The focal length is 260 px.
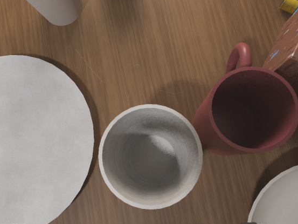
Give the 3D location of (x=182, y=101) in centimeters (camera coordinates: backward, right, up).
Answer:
(-30.9, 3.9, 1.2)

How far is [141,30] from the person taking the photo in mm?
329

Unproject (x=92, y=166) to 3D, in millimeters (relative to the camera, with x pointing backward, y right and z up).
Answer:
(-299, -66, -64)

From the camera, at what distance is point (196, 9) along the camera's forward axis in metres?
0.331

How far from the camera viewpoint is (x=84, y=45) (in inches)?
12.94

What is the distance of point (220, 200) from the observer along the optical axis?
0.940 ft

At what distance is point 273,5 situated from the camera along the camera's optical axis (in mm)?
328

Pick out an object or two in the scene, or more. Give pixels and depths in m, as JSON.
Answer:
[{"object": "bowl", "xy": [296, 212], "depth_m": 0.278}, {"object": "mug", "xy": [247, 109], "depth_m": 0.301}, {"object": "cup", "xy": [150, 156], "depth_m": 0.294}, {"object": "plate", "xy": [11, 145], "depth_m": 0.303}]

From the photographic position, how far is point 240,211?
284 millimetres

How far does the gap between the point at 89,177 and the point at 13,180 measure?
0.091 meters

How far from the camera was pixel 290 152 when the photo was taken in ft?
0.963

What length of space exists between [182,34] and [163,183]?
0.182m

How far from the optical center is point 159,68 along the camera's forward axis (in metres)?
0.319
